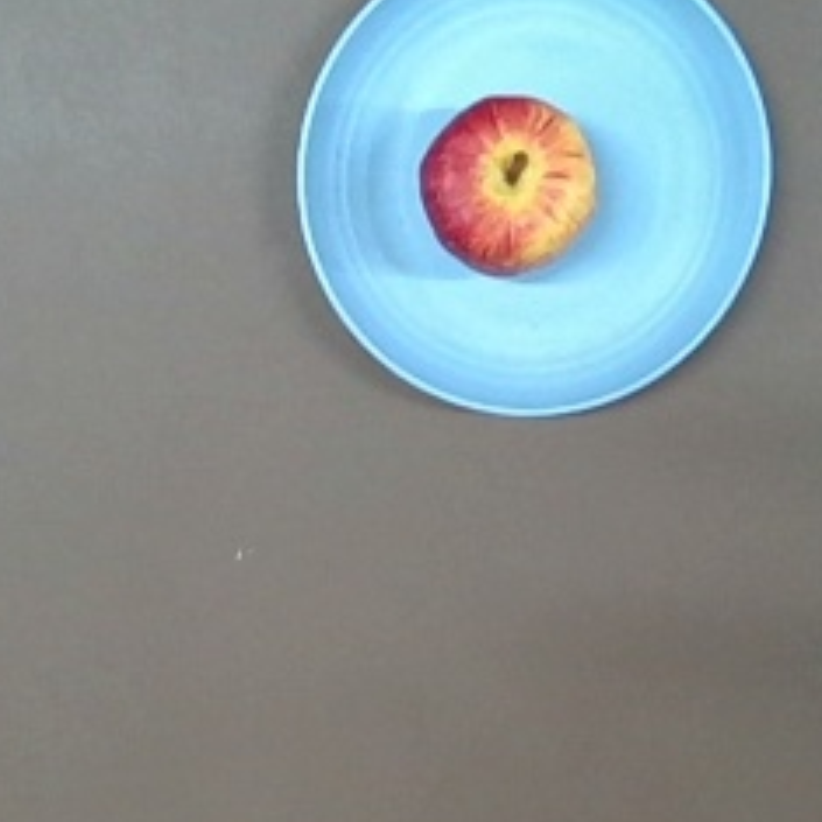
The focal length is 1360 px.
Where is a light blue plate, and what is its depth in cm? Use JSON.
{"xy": [575, 22], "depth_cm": 57.1}
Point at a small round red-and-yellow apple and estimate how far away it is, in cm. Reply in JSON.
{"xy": [512, 162], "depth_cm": 53.2}
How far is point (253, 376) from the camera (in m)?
0.620
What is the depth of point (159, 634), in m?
0.650
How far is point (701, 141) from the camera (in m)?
0.578
